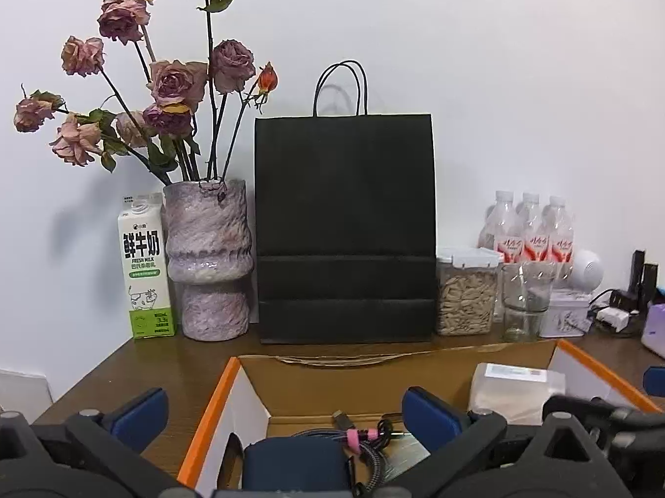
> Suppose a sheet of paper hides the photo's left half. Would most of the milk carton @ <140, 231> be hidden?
Yes.
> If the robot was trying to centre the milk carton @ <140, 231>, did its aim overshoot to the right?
Yes.
